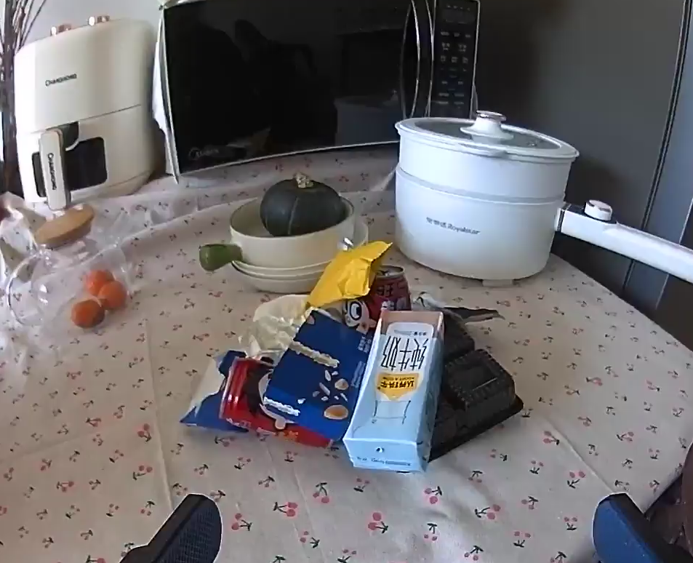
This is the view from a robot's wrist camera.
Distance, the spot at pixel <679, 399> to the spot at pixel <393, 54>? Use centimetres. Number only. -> 57.1
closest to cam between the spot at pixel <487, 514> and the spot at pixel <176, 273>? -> spot at pixel <487, 514>
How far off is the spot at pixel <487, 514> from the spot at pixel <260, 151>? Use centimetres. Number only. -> 52.8
